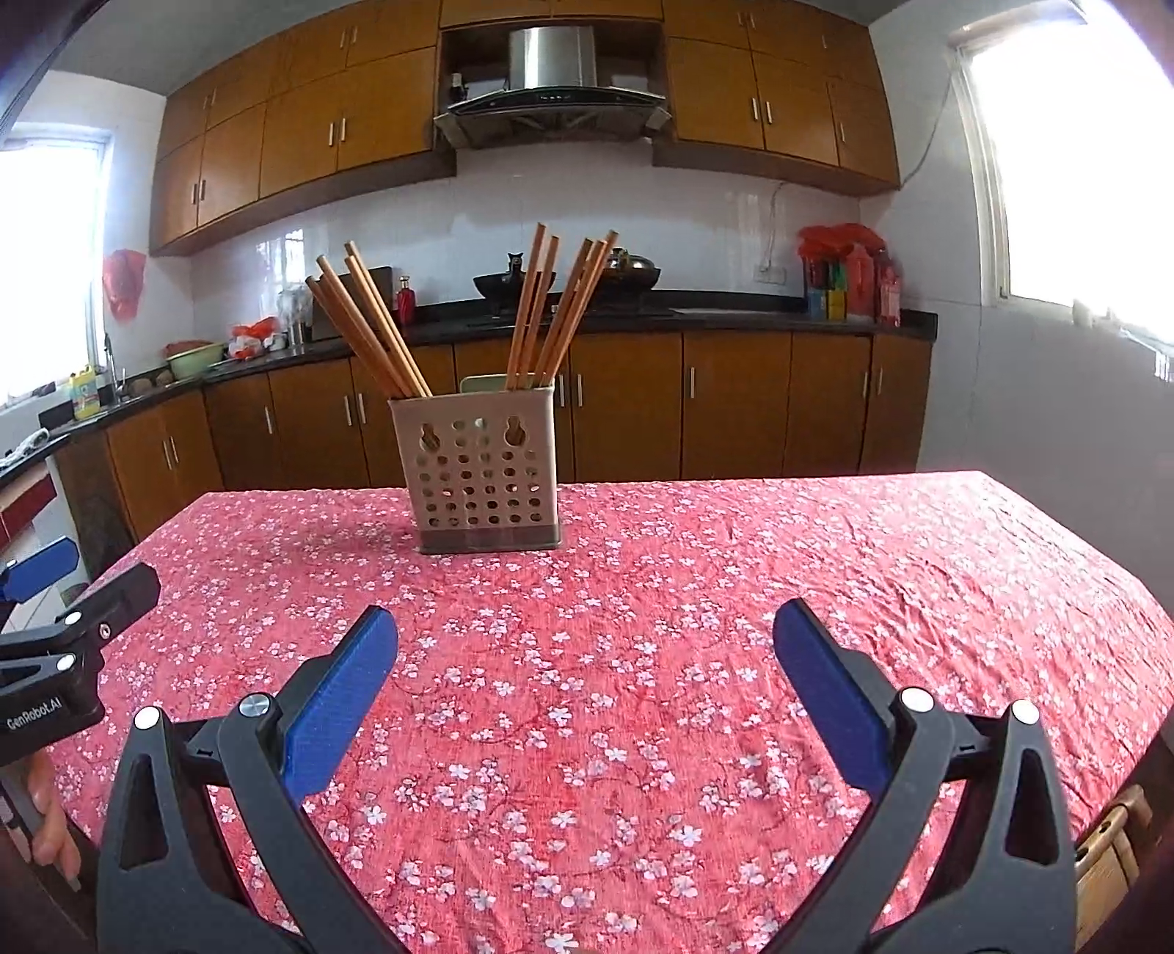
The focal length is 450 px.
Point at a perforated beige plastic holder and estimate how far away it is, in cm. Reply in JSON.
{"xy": [475, 452], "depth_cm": 35.7}
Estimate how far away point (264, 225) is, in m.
1.623
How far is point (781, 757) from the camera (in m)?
0.187
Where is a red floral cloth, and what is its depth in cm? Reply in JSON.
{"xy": [588, 756], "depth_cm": 20.1}
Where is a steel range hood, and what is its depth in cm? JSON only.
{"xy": [552, 97], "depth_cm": 120.1}
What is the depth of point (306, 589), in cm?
33.1
